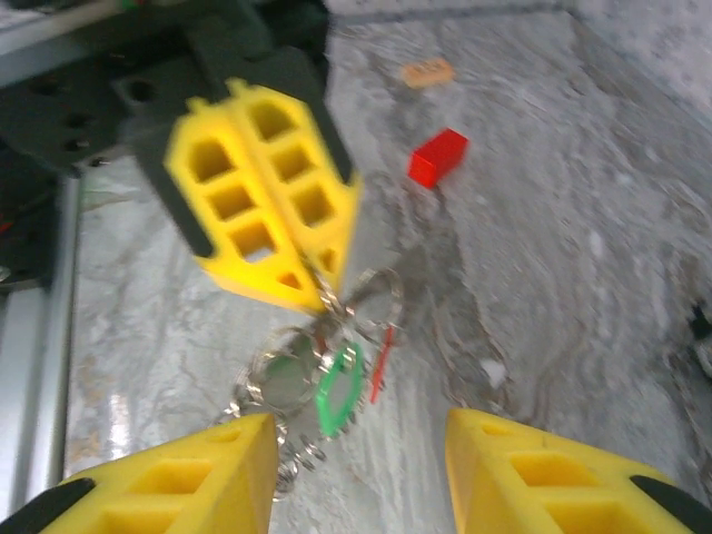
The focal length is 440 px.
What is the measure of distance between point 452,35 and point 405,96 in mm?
180

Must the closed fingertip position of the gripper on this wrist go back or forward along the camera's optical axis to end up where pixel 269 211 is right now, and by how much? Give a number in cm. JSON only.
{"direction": "forward", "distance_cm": 2.2}

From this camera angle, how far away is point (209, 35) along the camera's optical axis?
10.8 cm

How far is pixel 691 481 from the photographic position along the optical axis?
0.289 metres

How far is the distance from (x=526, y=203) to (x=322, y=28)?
1.115 ft

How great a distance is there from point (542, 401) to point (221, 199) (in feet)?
0.938

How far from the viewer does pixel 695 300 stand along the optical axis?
0.377 meters

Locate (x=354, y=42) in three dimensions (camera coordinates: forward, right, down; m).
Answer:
(0.587, -0.004, -0.305)

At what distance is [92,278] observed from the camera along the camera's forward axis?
1.124ft

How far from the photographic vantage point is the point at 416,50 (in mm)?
588

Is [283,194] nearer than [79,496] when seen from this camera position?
No

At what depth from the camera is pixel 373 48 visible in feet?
1.907

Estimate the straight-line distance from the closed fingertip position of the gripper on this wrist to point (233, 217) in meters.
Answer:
0.068

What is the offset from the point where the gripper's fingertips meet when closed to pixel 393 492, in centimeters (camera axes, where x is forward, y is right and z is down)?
(17.8, 2.1, 10.6)

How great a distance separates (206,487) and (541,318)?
1.112ft

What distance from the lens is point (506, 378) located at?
321 millimetres

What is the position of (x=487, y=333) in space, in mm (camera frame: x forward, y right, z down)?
(342, 103, 52)

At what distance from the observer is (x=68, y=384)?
295mm

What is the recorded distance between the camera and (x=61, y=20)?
4.04 inches

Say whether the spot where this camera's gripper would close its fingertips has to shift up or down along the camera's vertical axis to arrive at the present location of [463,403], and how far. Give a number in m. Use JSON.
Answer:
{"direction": "down", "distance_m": 0.061}

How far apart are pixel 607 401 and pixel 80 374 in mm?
377

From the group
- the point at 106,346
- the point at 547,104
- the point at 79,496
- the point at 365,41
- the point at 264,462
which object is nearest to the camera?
the point at 79,496

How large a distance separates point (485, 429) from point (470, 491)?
0.036 feet

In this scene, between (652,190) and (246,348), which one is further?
(652,190)

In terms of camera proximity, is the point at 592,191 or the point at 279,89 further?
the point at 592,191

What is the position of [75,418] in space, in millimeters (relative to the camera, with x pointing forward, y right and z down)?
(281, -184, 99)

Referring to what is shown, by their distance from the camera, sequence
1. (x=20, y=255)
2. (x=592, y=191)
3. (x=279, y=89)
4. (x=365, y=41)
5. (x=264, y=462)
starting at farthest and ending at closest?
(x=365, y=41), (x=592, y=191), (x=20, y=255), (x=279, y=89), (x=264, y=462)
